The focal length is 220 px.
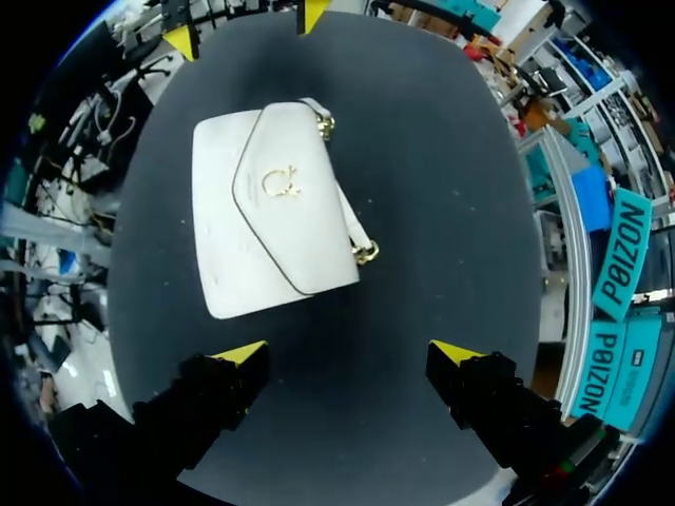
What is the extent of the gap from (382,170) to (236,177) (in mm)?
167

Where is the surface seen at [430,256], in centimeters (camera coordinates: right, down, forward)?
(9.6, -0.6, 25.1)

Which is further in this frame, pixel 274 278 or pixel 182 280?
pixel 182 280

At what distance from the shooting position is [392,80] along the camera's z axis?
28.0 centimetres

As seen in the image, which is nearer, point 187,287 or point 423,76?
point 187,287

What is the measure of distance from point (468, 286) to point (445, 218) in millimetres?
91

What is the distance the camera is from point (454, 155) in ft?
0.911

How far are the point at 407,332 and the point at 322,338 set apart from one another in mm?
95

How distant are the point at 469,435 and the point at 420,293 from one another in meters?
0.267

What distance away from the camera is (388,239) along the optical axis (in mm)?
244

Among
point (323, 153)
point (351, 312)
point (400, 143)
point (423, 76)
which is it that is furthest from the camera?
point (423, 76)

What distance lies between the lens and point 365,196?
0.804 ft

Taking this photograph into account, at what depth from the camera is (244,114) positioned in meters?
0.173

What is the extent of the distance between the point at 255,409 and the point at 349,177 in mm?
290

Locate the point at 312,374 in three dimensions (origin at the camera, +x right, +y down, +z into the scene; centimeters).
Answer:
(-3.9, 12.0, 21.4)

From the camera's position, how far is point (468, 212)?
0.269 m

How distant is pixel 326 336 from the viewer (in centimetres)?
22.1

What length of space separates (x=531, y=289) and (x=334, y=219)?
34.1cm

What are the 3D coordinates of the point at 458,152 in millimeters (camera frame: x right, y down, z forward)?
(165, -166, 280)

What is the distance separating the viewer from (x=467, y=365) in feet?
0.240

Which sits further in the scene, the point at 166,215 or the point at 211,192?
the point at 166,215

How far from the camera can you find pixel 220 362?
69mm

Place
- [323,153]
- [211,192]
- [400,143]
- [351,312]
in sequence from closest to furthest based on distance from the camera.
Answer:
[211,192] → [323,153] → [351,312] → [400,143]
